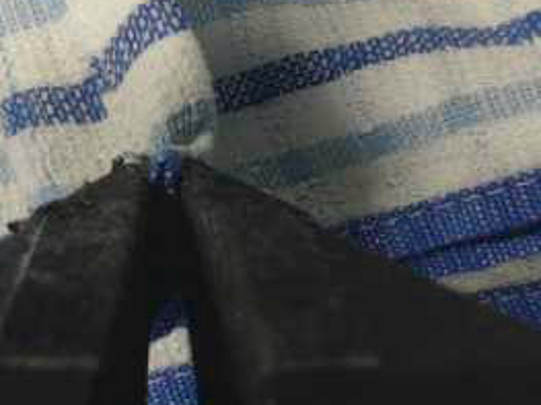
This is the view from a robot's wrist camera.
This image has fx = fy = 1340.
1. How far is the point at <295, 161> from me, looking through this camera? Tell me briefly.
Somewhere near 20.1 cm.
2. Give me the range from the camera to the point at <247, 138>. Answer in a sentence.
The depth is 20.2 cm.
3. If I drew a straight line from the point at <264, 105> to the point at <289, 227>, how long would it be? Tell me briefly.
~7.5 cm
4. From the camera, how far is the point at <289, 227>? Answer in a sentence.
That's 13.0 cm.
